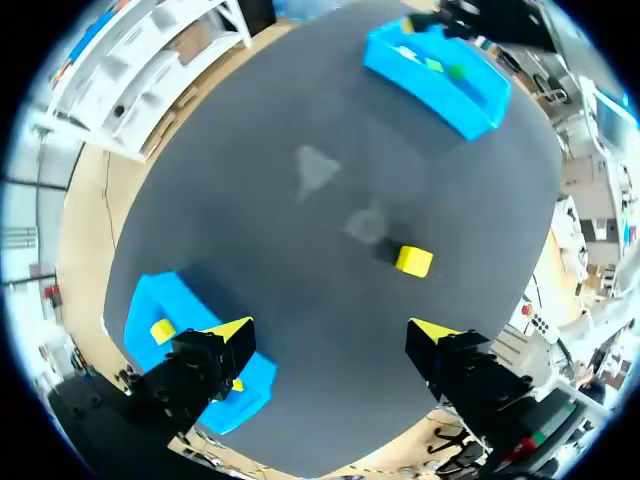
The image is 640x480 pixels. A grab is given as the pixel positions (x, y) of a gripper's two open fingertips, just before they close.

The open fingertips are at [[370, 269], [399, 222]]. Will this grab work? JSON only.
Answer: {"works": false, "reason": "misses"}

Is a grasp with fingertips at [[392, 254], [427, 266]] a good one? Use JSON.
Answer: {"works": true}

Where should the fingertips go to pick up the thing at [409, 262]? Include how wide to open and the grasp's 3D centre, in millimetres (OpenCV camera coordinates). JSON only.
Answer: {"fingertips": [[398, 284], [423, 237]], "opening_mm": 70, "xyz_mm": [105, 22, 258]}

